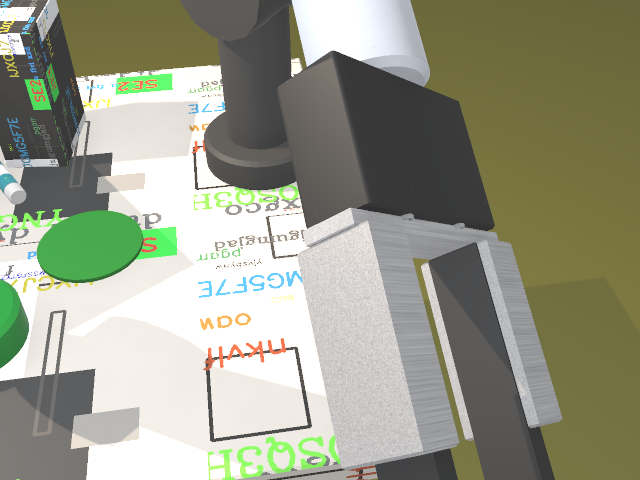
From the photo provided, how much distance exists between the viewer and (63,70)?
769 millimetres

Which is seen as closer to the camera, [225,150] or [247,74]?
[247,74]

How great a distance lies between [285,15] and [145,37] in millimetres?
1818

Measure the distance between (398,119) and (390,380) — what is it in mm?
99

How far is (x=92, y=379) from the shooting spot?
570mm

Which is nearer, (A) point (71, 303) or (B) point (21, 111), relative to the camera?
(A) point (71, 303)

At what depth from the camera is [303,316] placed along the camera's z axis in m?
0.616

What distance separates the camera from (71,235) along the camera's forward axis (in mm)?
689

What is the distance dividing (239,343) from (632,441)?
908 millimetres

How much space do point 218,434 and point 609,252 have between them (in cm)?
126.5

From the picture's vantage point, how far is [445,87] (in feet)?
6.904

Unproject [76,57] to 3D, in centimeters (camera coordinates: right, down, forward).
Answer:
(-73.5, -55.1, 225.9)

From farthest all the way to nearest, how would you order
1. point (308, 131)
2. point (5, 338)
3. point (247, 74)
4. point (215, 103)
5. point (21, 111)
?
point (215, 103), point (21, 111), point (247, 74), point (5, 338), point (308, 131)

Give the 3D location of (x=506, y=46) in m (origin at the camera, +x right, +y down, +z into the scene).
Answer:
(0.569, -0.591, 2.282)

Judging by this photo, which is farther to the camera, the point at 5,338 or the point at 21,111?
the point at 21,111

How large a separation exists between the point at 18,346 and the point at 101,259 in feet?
0.366

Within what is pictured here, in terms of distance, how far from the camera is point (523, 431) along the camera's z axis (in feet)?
0.890

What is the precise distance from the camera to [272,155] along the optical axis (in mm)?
727

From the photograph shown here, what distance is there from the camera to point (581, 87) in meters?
2.097

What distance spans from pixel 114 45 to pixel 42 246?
178.7cm

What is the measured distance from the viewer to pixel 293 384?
564 mm

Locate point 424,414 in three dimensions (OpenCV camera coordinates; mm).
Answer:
(31, 51, 220)

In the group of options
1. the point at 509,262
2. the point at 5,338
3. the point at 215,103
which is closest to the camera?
the point at 509,262
